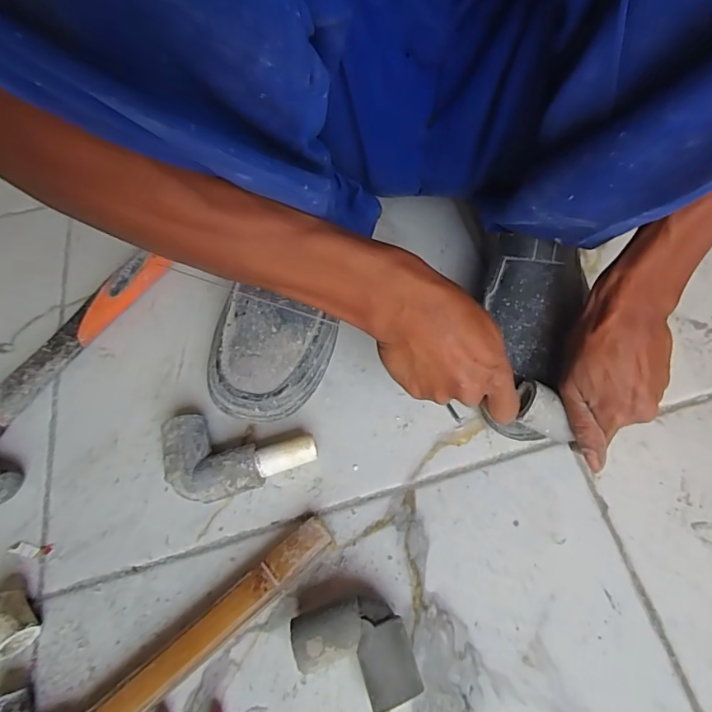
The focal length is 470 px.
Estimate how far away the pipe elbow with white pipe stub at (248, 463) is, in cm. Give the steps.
Opposite edges: (161, 430), (316, 458)
True size ≈ 11.9 cm
Apparent size = √((316 − 161)² + (458 − 430)²) = 158 px
Distance = focal length × true size / apparent size = 470 × 11.9 / 158 = 35.4 cm
